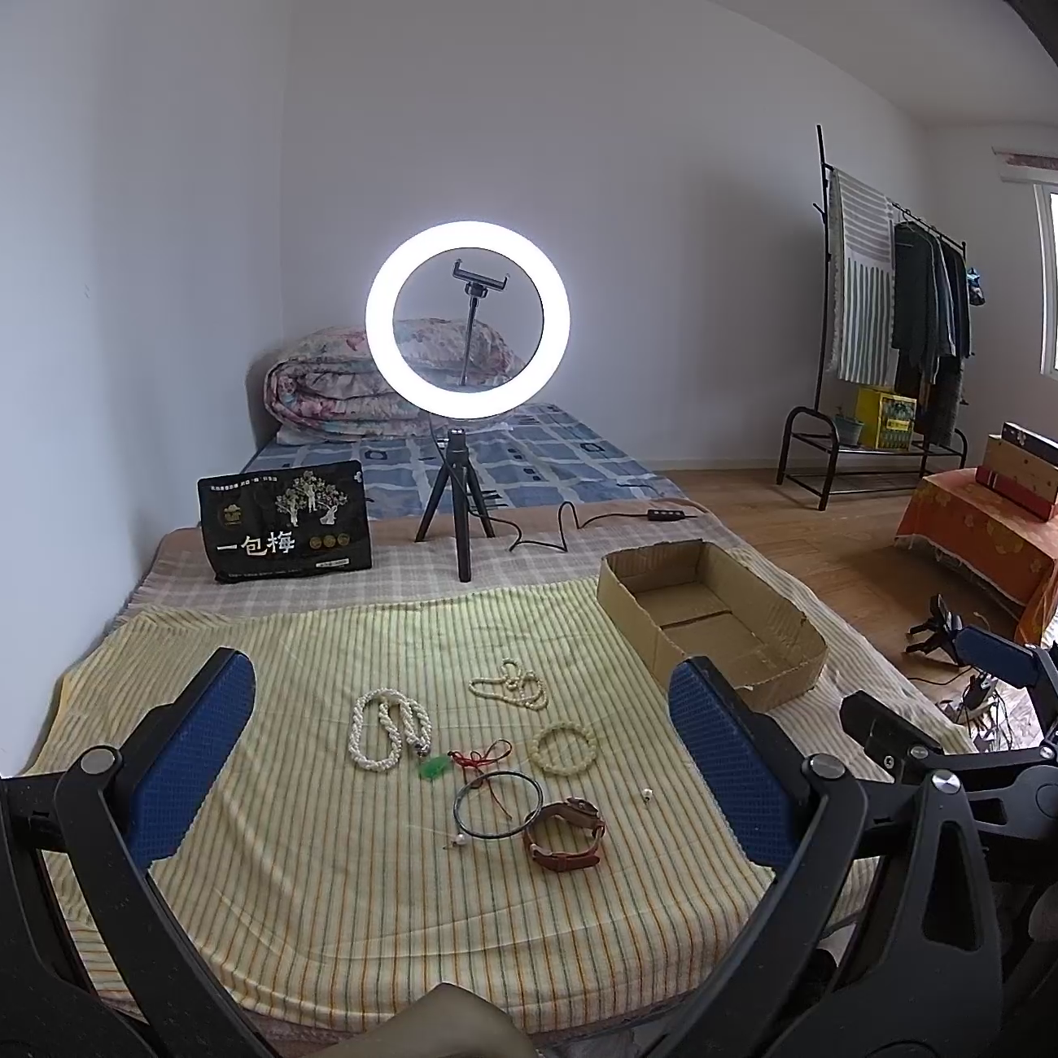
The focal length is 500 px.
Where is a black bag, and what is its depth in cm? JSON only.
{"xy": [299, 519], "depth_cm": 65.5}
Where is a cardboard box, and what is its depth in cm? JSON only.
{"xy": [679, 601], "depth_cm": 57.7}
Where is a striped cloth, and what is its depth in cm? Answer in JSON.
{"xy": [863, 358], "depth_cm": 155.6}
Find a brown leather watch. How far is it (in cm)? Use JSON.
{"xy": [579, 813], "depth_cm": 31.2}
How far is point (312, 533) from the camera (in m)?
0.66
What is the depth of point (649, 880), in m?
0.26
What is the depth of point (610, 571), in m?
0.54
